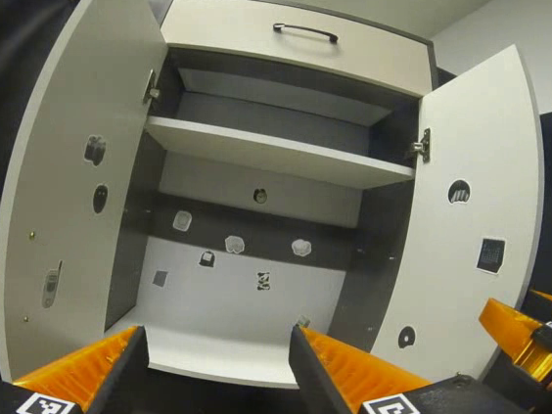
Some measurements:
(1) how far is the spot at [329, 173] from the spot at [356, 221] in real life
A: 7.2 in
B: 14.1 in
C: 19.8 in
D: 10.1 in
Solution: A
(2) Depth comparison between the spot at [425, 27] and the spot at [356, 221]: which is farther?
A: the spot at [356, 221]
B: the spot at [425, 27]
Solution: B
(3) From the camera's viewpoint, is the spot at [118, 388] closer in than the spot at [379, 230]?
A: Yes
B: No
Solution: A
(4) how far away is the spot at [308, 35] from the camera in this shot
A: 11.3 in
B: 18.9 in
Solution: B
(5) Camera distance of the spot at [329, 173]?
A: 13.9 in
B: 25.0 in
C: 44.9 in
Solution: B
